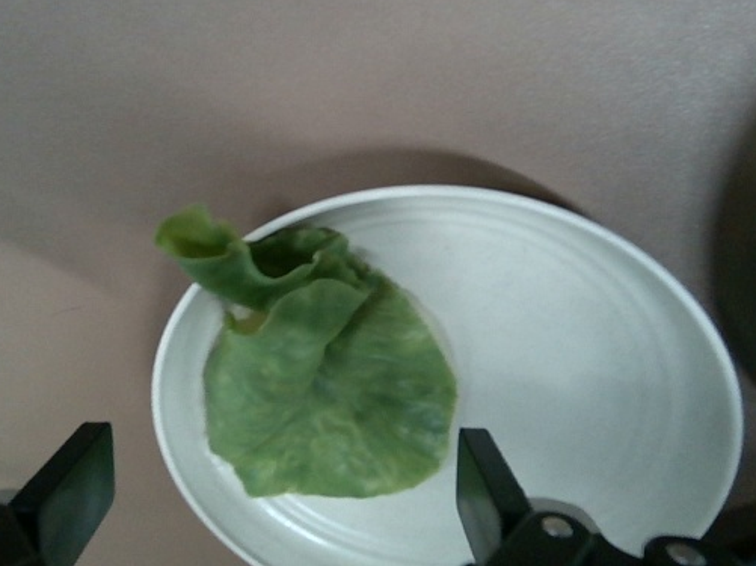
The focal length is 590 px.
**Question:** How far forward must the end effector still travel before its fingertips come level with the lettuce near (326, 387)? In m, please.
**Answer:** 0.050m

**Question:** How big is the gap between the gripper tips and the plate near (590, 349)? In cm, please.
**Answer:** 11.0cm

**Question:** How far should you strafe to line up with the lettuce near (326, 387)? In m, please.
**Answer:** 0.012m right

